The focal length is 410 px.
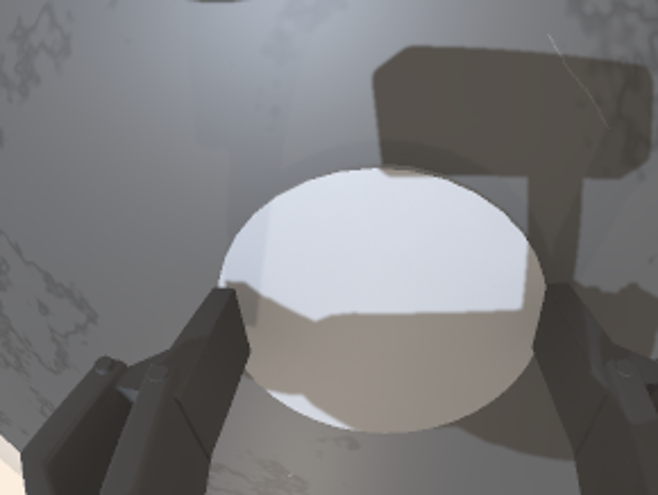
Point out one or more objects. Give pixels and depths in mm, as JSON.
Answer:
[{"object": "coaster", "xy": [384, 298], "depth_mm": 110}]

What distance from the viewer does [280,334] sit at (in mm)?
122

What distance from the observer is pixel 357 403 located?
13.2 centimetres

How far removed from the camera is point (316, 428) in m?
0.148

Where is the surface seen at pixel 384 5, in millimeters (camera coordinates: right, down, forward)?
(11, -54, 80)

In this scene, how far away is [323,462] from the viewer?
0.160m

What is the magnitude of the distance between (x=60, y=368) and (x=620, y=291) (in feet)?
0.763

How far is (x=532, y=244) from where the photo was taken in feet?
0.330

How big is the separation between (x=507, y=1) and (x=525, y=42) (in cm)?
1.1

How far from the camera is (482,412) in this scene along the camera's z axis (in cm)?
13.3

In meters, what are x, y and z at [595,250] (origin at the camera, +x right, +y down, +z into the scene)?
(0.074, 0.002, 0.098)

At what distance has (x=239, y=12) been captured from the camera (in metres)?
0.085

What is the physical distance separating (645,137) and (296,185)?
3.66 inches

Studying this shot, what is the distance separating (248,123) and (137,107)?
34 mm

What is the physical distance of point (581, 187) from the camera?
91mm
